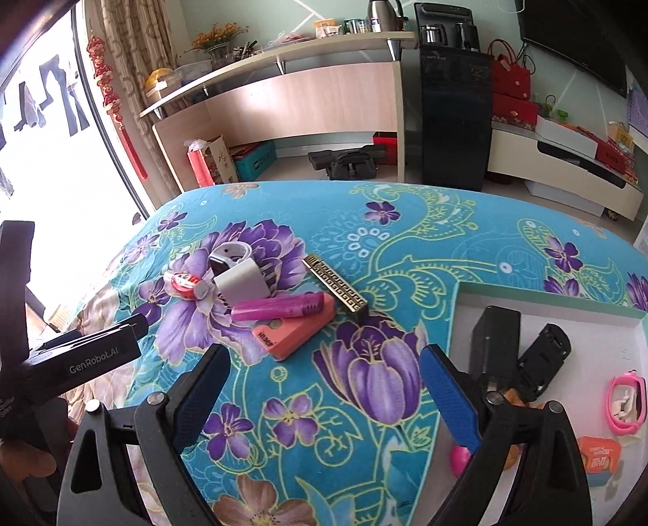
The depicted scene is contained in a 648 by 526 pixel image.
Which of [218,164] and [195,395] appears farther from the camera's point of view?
[218,164]

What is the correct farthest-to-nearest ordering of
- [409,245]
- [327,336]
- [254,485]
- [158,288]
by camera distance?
[158,288]
[409,245]
[327,336]
[254,485]

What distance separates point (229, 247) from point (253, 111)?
137.9cm

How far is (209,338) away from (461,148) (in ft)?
3.980

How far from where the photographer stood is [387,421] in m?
0.149

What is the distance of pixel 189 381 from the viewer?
0.255 feet

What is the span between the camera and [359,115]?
110.5 cm

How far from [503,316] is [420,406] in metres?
0.087

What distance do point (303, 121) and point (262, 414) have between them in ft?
4.750

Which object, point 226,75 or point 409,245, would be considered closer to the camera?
point 409,245

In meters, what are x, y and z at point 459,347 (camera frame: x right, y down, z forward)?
(0.108, 0.055, 0.170)

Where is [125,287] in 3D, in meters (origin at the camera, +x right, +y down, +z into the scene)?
(-0.287, 0.013, 0.276)

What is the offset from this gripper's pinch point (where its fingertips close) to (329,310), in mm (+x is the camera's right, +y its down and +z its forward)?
(4, -10, 73)

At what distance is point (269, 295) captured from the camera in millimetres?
241

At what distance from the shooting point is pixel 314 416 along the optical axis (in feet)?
0.524

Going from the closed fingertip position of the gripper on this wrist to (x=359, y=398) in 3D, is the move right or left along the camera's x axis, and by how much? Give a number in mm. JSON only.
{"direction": "right", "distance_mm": 25}

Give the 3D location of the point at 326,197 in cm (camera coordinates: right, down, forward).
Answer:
(0.5, -11.3, 33.5)

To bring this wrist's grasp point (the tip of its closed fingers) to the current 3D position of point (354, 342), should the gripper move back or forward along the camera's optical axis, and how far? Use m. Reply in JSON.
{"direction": "forward", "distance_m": 0.067}

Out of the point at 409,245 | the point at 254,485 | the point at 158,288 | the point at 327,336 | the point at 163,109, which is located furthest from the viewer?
the point at 163,109

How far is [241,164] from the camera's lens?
1.350 meters

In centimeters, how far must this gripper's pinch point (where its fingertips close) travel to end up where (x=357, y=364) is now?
6.7

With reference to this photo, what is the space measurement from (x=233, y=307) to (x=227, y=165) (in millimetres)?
1354

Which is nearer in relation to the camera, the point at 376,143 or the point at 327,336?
the point at 327,336

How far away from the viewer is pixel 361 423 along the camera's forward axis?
5.97 inches

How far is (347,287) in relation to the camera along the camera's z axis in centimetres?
21.0

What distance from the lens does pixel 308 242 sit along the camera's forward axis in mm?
282

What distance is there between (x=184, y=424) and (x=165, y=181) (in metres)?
1.612
